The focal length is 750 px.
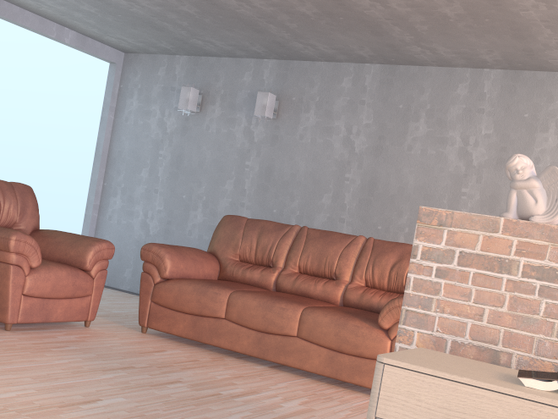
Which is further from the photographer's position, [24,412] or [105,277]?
[105,277]

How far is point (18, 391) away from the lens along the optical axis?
3.29 metres

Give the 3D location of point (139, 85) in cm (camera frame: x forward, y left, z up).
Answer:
(790, 145, 129)

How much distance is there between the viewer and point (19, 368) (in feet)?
12.2

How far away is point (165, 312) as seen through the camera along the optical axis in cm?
528

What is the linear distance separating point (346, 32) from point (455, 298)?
12.4 ft

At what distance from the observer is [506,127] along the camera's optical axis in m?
6.00

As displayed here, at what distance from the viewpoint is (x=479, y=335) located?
7.61ft

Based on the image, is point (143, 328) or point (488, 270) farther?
point (143, 328)

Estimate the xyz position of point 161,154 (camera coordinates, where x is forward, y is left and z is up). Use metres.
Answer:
(7.66, 1.19, 0.56)

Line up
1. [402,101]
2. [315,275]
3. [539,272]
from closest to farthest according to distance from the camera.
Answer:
1. [539,272]
2. [315,275]
3. [402,101]

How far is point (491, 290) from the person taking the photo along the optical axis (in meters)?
2.32

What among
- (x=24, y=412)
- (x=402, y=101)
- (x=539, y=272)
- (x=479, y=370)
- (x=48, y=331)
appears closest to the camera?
(x=479, y=370)

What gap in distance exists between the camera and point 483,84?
613 cm

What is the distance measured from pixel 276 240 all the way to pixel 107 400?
2558 mm

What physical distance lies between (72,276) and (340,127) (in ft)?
9.31

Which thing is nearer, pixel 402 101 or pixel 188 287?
pixel 188 287

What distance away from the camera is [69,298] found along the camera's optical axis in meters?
5.03

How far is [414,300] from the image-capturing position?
7.98 feet

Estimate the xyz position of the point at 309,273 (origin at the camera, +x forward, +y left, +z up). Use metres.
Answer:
(5.57, -0.22, -0.48)

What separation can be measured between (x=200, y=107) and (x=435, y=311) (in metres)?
5.41

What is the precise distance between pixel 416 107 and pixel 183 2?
2102 mm

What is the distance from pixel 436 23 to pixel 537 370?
136 inches
